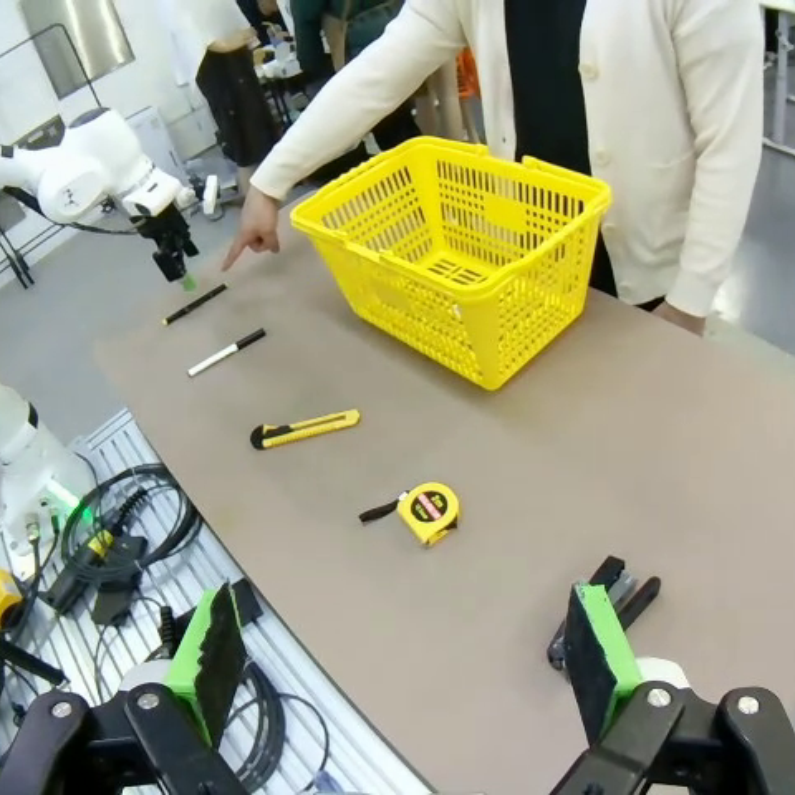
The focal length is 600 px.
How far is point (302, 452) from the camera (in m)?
0.731
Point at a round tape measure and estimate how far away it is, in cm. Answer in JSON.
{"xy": [426, 512], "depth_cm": 61.7}
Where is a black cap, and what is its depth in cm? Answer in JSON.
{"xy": [254, 338], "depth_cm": 90.9}
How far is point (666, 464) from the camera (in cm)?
59.7
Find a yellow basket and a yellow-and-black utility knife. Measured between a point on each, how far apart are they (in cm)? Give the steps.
Yellow basket: at (454, 249), depth ≈ 91.8 cm
Yellow-and-black utility knife: at (305, 431), depth ≈ 74.1 cm
Gap across the image ≈ 34.6 cm
Depth gap = 91.8 - 74.1 = 17.7 cm
Distance = √(gap across the image² + depth gap²) = √(34.6² + 17.7²) = 38.9 cm
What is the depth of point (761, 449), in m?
0.577
